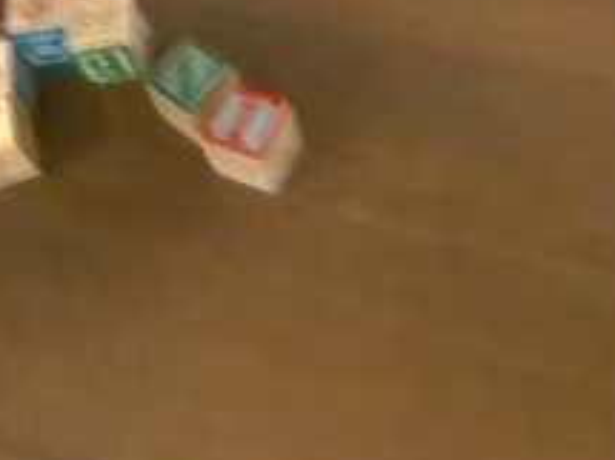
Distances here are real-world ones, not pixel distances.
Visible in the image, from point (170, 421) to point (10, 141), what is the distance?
142 mm

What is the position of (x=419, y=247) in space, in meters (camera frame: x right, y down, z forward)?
(0.045, 0.007, 0.384)

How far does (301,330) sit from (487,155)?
0.353 feet

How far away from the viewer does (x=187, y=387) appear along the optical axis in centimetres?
37.2

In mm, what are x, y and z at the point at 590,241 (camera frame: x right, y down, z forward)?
(111, 4, 375)

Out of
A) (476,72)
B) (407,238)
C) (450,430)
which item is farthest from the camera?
(476,72)

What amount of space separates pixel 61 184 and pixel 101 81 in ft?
0.183

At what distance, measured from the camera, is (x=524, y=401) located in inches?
13.90

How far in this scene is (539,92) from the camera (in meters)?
0.405

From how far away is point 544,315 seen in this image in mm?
365

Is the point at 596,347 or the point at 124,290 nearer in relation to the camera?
the point at 596,347

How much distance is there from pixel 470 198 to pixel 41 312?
0.188 metres

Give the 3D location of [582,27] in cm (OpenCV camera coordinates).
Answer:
(12.0, -9.0, 41.6)

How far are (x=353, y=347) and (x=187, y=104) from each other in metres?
0.123

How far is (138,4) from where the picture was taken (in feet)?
1.501

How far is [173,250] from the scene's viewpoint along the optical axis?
0.399 meters

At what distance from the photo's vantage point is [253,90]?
0.388 metres

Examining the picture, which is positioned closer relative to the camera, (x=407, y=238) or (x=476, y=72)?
(x=407, y=238)

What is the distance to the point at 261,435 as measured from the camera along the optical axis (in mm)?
361

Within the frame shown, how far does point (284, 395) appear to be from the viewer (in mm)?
366

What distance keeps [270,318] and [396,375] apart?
55 millimetres

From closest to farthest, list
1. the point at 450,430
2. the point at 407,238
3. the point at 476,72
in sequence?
the point at 450,430
the point at 407,238
the point at 476,72

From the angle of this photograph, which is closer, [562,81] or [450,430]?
[450,430]
